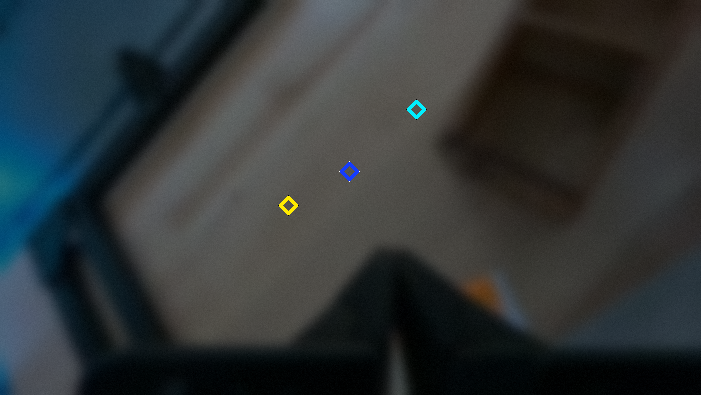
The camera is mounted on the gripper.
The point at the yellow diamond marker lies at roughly 29.4 cm from the camera.
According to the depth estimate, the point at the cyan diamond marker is 26.8 cm from the camera.
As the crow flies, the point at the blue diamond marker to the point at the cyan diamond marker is 6.4 cm.
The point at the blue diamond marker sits 27.9 cm from the camera.
